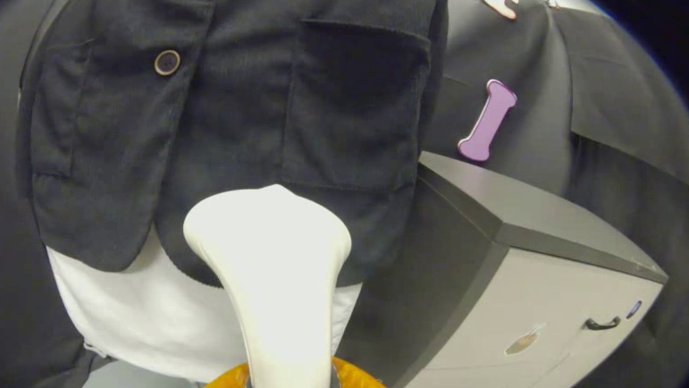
**Question:** Estimate the camera's range to the grey cabinet at pixel <540, 295>. Tell me briefly.
**Answer:** Roughly 0.193 m from the viewpoint.

**Question:** Compute the depth of the white garment at pixel <147, 314> in camera coordinates. Tell me briefly.
**Answer:** Its depth is about 0.205 m.

**Question:** Please tell me the depth of the cream garment steamer at pixel <273, 277> as seen from the camera. Tell me briefly.
**Answer:** 0.120 m, roughly.

**Question:** At what distance from the camera does the spot at <184, 158> appear? Tell me briefly.
**Answer:** It's about 0.188 m away.

**Question:** Camera-to-dark jacket at pixel <246, 90> range? Tell me briefly.
**Answer:** I'd say 0.185 m.

